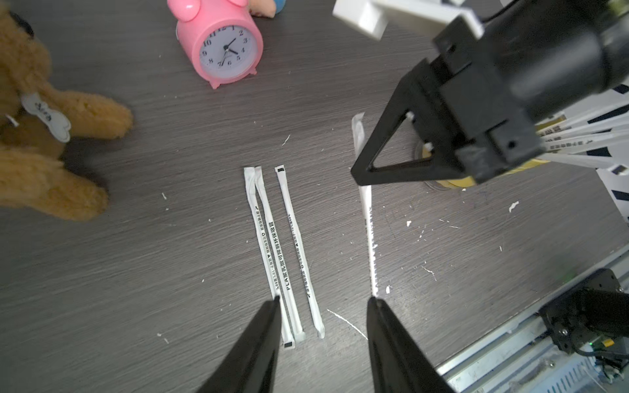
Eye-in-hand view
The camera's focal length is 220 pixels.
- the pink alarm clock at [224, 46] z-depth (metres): 0.301
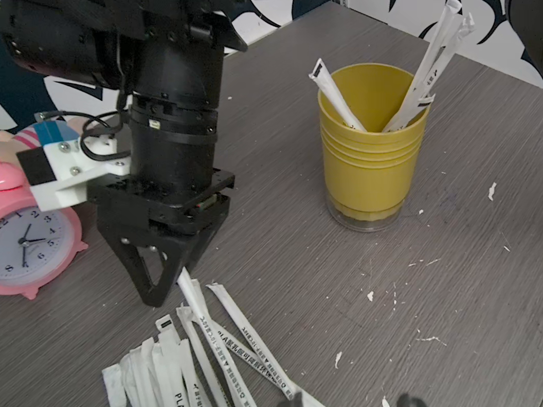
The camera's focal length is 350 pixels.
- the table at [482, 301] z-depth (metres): 0.344
